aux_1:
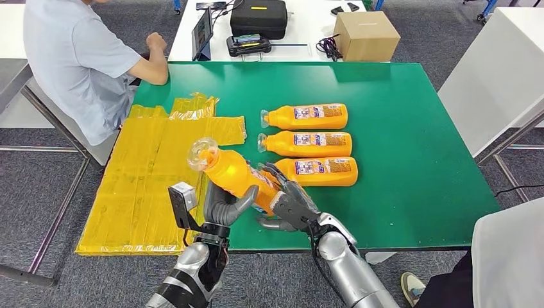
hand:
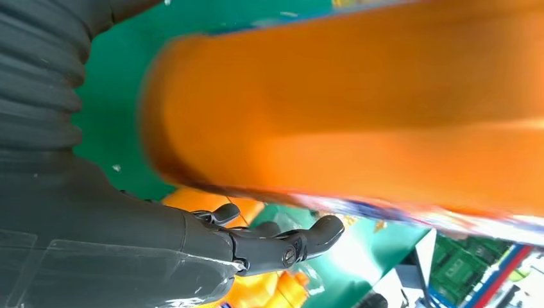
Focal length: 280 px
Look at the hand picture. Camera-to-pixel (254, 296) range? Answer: About 30.5 centimetres.
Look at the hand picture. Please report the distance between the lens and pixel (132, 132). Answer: The depth is 22.8 centimetres.
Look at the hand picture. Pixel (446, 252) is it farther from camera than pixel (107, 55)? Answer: yes
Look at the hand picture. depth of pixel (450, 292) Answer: I'd estimate 236.3 centimetres.
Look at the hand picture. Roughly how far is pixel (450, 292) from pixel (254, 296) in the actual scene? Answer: Roughly 278.6 centimetres in a straight line.
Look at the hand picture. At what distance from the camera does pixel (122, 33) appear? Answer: Its depth is about 19.6 centimetres.
